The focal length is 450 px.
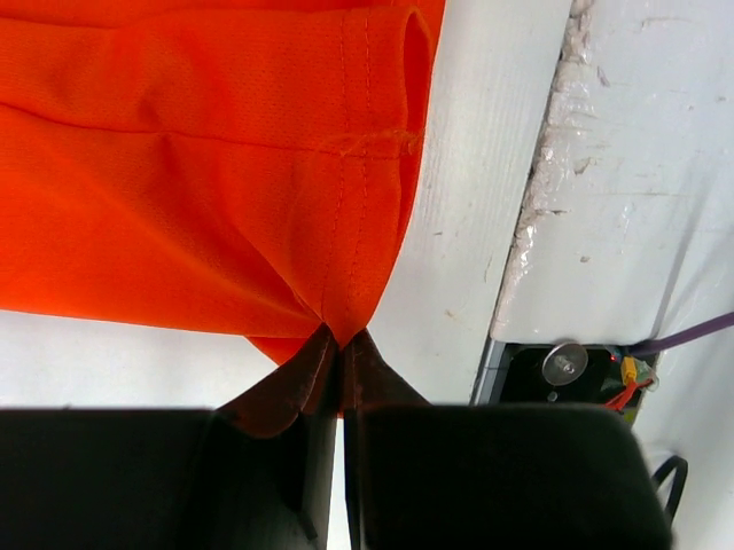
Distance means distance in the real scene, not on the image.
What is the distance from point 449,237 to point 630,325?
0.451 ft

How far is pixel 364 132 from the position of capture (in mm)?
162

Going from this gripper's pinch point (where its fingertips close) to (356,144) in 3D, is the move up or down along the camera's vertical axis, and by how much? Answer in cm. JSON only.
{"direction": "up", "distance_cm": 6.6}

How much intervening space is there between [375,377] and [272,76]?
124 millimetres

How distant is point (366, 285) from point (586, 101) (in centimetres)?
15.4

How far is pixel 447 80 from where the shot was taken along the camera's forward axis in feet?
0.656

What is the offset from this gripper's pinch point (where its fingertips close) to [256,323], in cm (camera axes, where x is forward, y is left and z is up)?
(4.7, 4.1, -0.1)

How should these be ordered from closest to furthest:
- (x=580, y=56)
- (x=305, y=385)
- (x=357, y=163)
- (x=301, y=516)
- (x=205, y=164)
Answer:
(x=301, y=516) → (x=305, y=385) → (x=357, y=163) → (x=205, y=164) → (x=580, y=56)

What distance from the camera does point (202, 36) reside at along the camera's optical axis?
6.41 inches

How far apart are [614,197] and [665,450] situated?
0.211m

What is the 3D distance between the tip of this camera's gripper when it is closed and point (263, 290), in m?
0.055

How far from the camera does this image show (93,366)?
0.224 metres

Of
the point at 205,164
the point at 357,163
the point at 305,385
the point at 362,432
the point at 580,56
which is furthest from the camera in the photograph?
the point at 580,56

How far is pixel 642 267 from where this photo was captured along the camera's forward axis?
25.8cm

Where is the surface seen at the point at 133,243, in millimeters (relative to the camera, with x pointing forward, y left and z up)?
(187, 96, 16)

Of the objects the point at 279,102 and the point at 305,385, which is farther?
the point at 279,102

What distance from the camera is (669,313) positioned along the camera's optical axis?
0.275 meters

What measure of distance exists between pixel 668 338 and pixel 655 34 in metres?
0.174

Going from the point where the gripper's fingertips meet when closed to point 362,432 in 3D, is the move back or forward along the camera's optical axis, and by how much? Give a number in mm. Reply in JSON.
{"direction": "back", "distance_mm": 116}

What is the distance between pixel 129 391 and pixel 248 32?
0.600 ft

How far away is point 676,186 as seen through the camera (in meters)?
0.240

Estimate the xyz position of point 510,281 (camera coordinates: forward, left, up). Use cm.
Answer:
(24.6, -8.2, 0.0)

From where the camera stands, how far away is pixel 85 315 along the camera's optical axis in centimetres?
20.3

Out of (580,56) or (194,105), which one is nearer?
(194,105)

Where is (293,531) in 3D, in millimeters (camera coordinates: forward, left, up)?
(62, 10, -35)

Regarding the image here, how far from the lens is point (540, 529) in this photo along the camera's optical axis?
0.029 meters

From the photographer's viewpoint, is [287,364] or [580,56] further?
[580,56]
